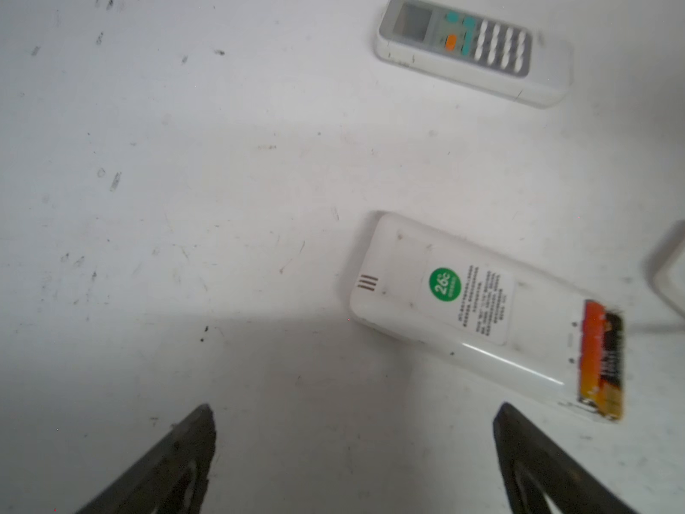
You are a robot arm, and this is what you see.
Is the target, the white remote @ (503, 58), left or right of where the fingers are?
Answer:
right
In this wrist-cam shot, should you move up or down to point straight at the white remote @ (503, 58)?
Answer:
up
